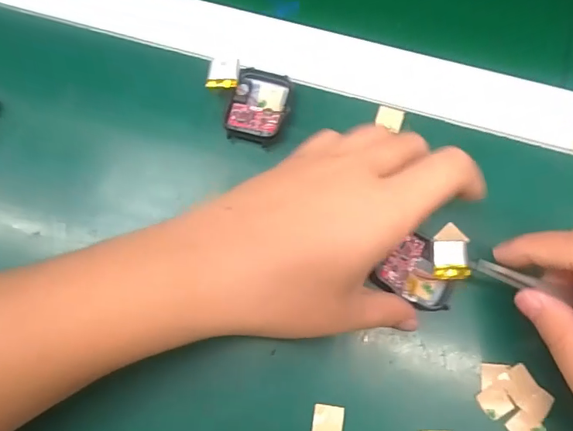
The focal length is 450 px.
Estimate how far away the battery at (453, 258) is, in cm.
24.2
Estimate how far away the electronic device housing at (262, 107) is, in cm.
27.4
